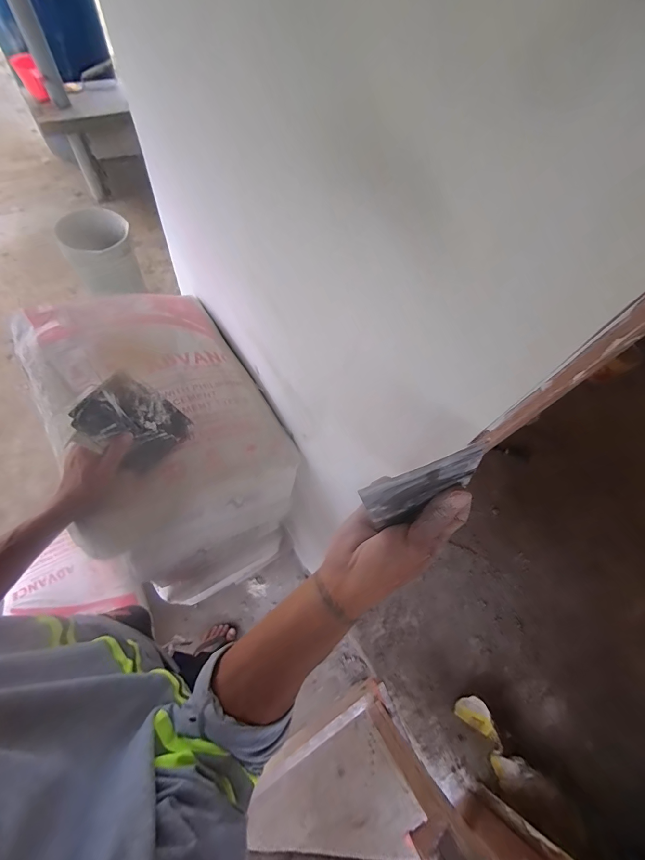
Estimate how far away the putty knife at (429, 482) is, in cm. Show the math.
Edge pixels: (360, 500), (484, 453)
True size across the view ≈ 10.2 cm
Size in the image = sqrt((484 - 360)^2 + (500 - 453)^2) = 133 px
Focal length ≈ 350 px
Distance from the camera = focal length * true size / size in the image = 350 * 10.2 / 133 = 26.8 cm
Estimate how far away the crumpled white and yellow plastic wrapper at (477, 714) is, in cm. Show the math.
Edge pixels: (459, 698), (495, 732)
True size across the view ≈ 16.6 cm
Size in the image = sqrt((495 - 459)^2 + (732 - 698)^2) = 50 px
Distance from the camera = focal length * true size / size in the image = 350 * 16.6 / 50 = 116.2 cm
